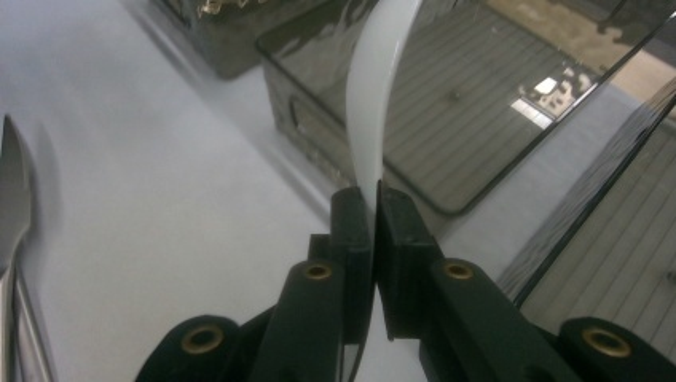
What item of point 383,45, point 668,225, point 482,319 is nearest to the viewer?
point 482,319

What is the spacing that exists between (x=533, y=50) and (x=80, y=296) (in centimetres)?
39.7

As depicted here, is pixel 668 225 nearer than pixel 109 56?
Yes

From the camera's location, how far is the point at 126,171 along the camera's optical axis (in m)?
0.246

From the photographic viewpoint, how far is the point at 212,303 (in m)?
0.206

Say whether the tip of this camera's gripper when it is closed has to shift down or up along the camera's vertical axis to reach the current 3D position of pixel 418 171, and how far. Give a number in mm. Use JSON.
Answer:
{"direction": "up", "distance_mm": 24}

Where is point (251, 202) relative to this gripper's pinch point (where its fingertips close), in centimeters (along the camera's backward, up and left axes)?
(-12.4, 0.1, 6.7)

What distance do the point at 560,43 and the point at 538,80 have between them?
0.178 feet

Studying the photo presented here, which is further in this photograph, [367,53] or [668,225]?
[668,225]

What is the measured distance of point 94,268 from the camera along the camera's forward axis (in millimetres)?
214

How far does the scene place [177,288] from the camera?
209mm

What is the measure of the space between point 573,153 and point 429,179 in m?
0.115

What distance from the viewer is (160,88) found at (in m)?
0.282

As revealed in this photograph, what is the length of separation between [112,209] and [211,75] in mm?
132

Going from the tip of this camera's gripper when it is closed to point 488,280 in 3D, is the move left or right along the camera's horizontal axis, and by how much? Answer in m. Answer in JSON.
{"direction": "right", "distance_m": 0.021}

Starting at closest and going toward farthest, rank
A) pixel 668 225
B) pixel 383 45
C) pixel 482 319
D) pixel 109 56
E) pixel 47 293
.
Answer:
pixel 482 319
pixel 383 45
pixel 47 293
pixel 668 225
pixel 109 56

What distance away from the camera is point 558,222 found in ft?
0.752

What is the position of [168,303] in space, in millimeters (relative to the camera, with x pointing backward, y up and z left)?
(-205, -66, 100)

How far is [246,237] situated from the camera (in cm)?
22.5

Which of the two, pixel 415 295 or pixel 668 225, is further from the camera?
pixel 668 225

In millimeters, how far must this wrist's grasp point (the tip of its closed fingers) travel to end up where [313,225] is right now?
121

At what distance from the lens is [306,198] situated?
0.239m

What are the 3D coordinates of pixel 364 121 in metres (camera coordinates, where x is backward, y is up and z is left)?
(-0.096, 0.020, -0.008)

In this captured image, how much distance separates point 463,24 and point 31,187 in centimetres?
36.8

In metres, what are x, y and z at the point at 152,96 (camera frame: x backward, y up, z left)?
(-0.278, 0.078, 0.149)

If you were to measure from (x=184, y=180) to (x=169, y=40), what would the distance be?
15.0cm

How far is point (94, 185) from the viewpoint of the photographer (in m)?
0.240
